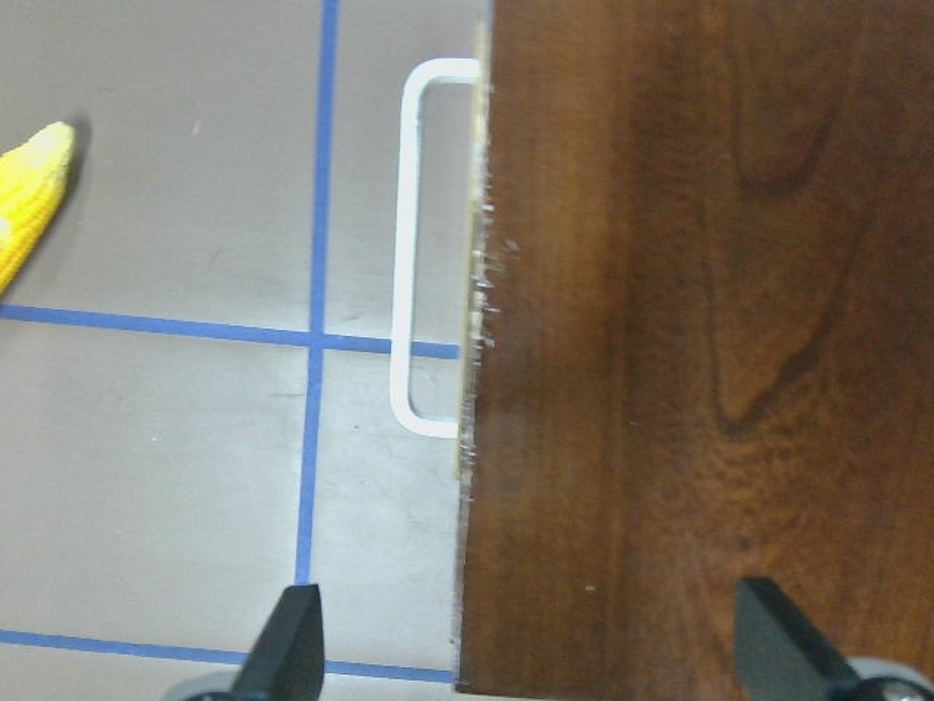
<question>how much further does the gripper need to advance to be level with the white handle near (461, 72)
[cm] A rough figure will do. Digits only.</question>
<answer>31</answer>
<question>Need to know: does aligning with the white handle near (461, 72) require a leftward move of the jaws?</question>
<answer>Yes</answer>
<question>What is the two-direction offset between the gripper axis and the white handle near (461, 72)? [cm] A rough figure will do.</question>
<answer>2 left / 21 up</answer>
